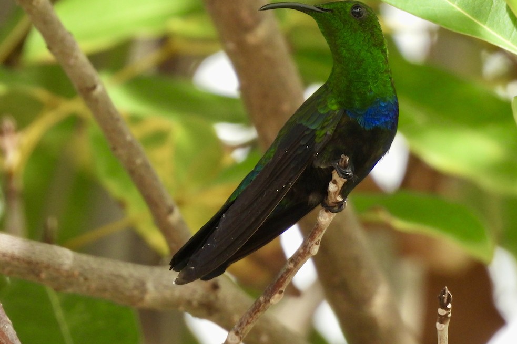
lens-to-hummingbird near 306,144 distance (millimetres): 335
